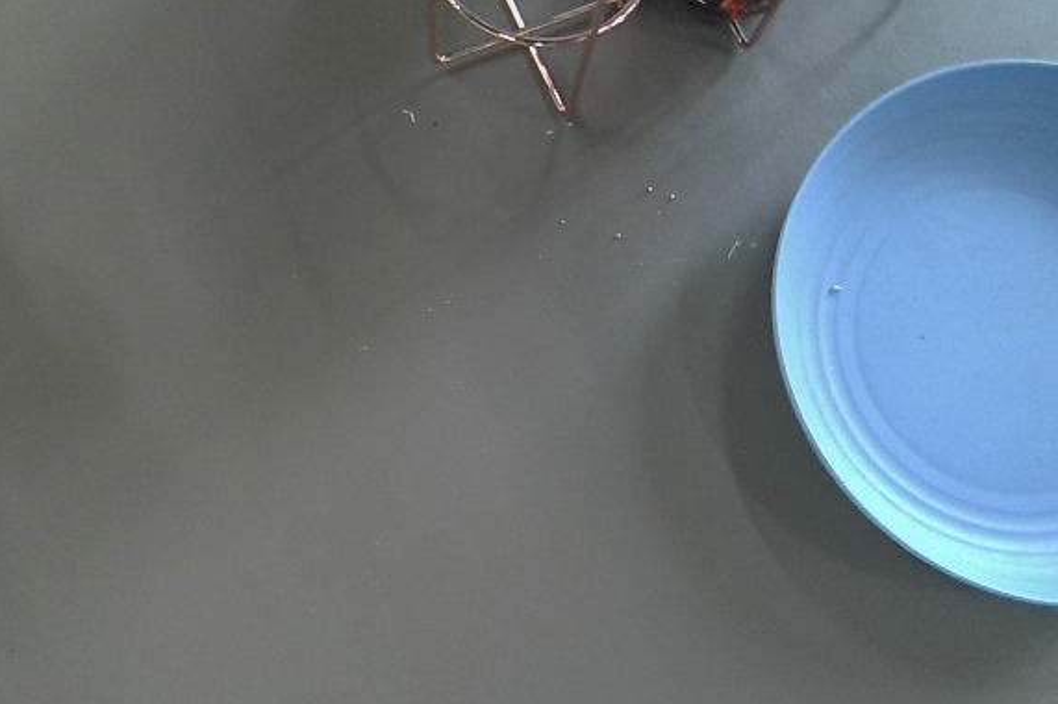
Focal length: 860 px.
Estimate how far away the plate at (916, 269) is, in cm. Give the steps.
Actual size ≈ 19.5 cm
Edge pixels: (916, 80), (916, 553)
Size in the image = 553 - 80 = 473 px
Distance from the camera = focal length * actual size / size in the image = 860 * 19.5 / 473 = 35.5 cm
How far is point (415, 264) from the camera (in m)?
0.368
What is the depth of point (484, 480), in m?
0.355
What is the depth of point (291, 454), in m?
0.354
